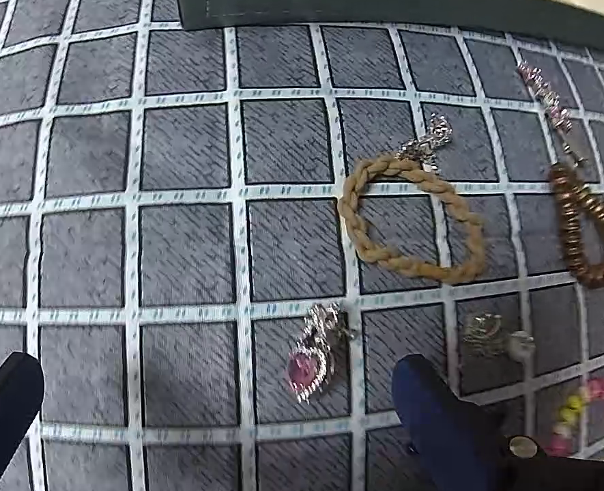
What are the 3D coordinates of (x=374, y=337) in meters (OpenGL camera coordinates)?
(0.027, -0.033, -0.148)

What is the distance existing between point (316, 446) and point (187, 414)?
0.152 feet

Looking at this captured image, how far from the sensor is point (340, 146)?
0.16 meters

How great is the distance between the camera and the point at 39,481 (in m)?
0.12

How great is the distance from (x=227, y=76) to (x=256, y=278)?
0.277 feet

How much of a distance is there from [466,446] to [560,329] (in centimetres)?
12.1

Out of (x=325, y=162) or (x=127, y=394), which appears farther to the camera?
(x=325, y=162)

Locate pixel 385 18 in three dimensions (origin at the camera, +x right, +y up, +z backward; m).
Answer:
(0.045, 0.108, -0.181)

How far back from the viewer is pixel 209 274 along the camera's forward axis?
0.14 meters

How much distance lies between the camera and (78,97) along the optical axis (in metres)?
0.15

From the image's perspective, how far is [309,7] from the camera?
0.17m

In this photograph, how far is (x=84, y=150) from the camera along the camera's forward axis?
0.14 m

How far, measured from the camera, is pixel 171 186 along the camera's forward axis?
0.15 metres

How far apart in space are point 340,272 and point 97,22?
0.515 feet

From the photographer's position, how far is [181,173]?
0.15m

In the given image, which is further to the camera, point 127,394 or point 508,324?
point 508,324

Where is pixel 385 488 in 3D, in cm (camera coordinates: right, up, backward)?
(3.5, -8.9, -13.6)

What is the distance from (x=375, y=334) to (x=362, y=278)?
21 mm

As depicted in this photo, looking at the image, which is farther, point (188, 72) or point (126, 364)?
point (188, 72)

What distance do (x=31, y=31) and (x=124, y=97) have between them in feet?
0.24

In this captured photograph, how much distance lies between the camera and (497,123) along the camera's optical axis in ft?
0.59
